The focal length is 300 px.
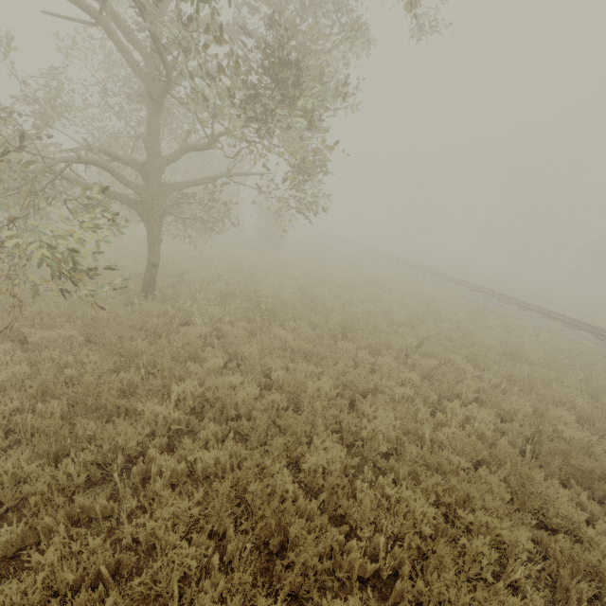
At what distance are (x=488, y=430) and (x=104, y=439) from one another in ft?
22.4

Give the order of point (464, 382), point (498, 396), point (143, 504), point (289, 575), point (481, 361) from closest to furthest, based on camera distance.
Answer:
1. point (289, 575)
2. point (143, 504)
3. point (498, 396)
4. point (464, 382)
5. point (481, 361)

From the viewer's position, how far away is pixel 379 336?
9.64 meters

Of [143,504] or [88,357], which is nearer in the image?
[143,504]

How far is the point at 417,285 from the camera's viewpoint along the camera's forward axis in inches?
761

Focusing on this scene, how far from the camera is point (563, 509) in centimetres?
438

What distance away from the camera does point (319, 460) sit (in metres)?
4.31

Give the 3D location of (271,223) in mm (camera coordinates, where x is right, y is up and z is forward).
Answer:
(-2370, 5908, 22641)

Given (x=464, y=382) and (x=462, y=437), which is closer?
(x=462, y=437)

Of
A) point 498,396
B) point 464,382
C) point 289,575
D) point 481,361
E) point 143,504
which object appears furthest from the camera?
point 481,361

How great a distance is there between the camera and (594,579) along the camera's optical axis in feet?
12.4

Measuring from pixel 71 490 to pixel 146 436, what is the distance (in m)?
1.15

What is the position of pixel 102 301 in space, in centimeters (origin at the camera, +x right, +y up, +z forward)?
(-564, 4, 853)

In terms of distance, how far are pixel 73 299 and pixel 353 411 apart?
768 centimetres

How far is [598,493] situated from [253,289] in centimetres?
982

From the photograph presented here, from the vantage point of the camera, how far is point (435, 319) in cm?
1317

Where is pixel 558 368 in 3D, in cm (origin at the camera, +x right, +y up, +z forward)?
(799, -206, 948)

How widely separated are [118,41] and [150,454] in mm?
8629

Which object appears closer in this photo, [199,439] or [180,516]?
[180,516]

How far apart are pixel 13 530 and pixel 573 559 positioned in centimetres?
657
